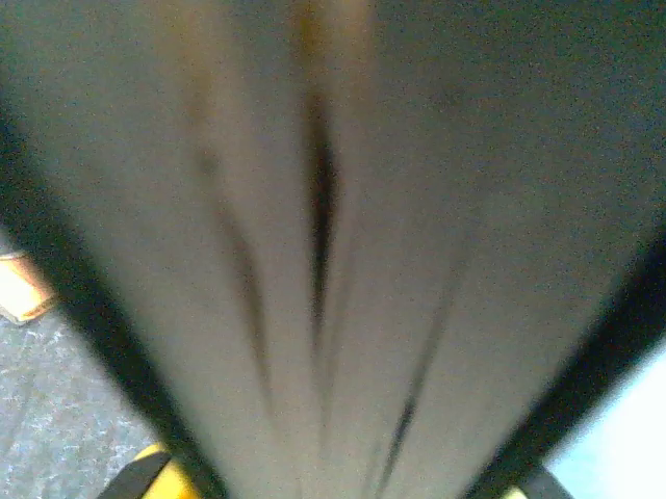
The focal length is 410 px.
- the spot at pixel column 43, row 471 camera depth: 35 cm
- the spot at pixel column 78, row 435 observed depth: 38 cm
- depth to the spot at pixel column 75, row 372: 43 cm
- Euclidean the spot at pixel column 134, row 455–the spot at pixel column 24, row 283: 28 cm
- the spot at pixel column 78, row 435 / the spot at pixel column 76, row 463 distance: 3 cm
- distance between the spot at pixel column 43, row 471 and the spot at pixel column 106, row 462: 5 cm
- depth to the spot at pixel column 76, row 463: 36 cm
